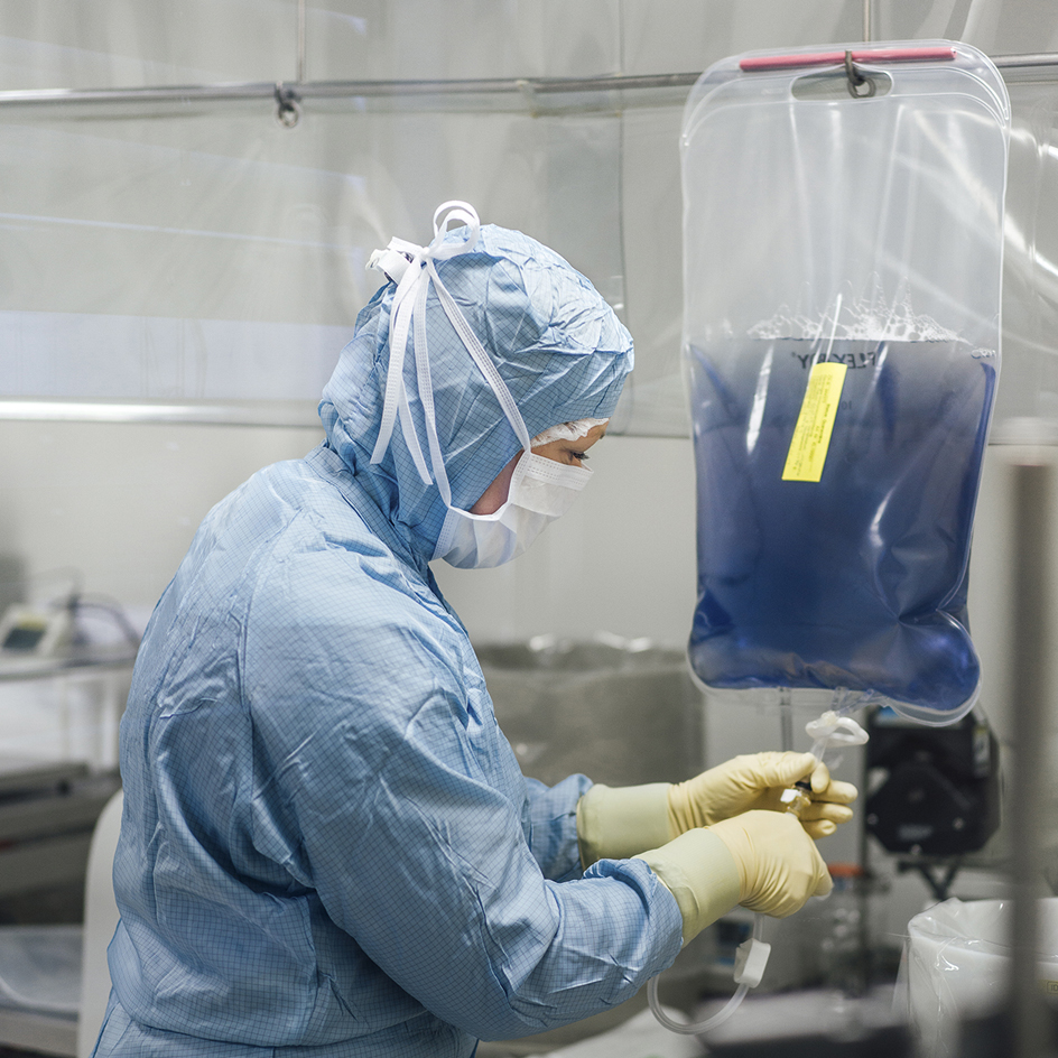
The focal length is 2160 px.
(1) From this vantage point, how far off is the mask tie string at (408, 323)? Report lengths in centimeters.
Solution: Around 155.3 cm.
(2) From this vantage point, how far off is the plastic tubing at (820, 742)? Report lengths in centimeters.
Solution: Around 165.3 cm.
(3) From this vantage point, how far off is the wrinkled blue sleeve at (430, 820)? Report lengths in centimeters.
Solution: Around 142.8 cm.
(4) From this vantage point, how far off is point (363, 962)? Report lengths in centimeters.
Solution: Around 150.5 cm.
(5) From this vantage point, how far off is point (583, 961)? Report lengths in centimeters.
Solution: Around 149.7 cm.
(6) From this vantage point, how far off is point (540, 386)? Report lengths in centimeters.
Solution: Around 156.4 cm.
